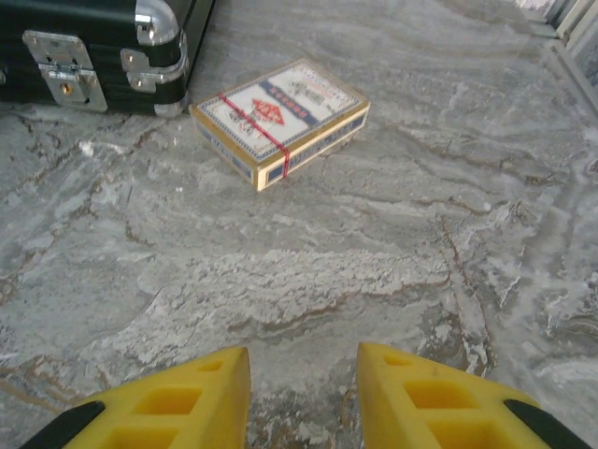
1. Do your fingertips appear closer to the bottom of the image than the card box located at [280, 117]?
Yes.
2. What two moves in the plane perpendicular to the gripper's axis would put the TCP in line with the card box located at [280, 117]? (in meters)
Shift 0.011 meters left and 0.040 meters up.
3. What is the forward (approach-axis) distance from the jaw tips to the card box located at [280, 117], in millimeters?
Approx. 137 millimeters.
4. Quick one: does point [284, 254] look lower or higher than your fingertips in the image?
Point [284, 254] is higher in the image.
